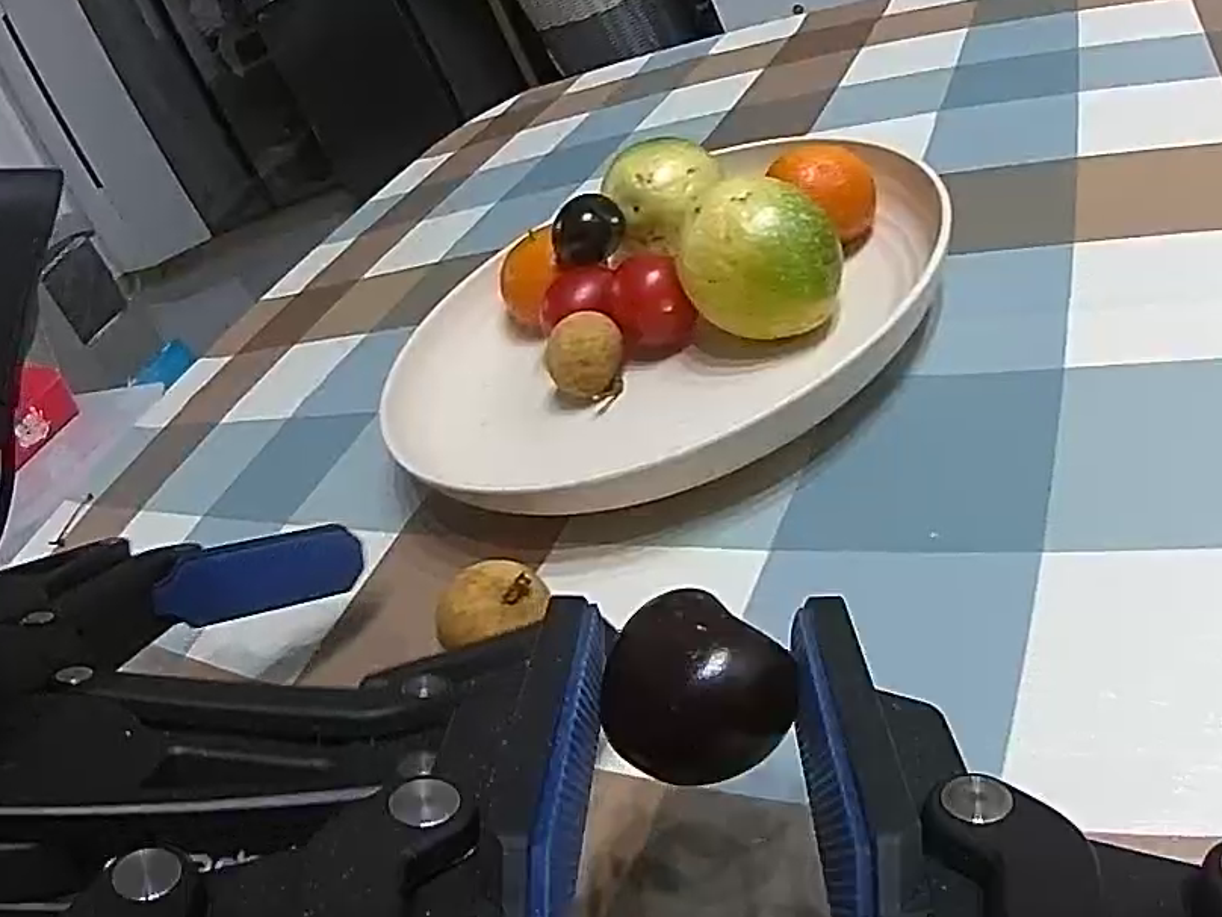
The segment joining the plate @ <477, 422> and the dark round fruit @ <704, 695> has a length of 217 mm.
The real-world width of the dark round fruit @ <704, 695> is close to 26 mm.
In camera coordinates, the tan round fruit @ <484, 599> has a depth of 208 mm.
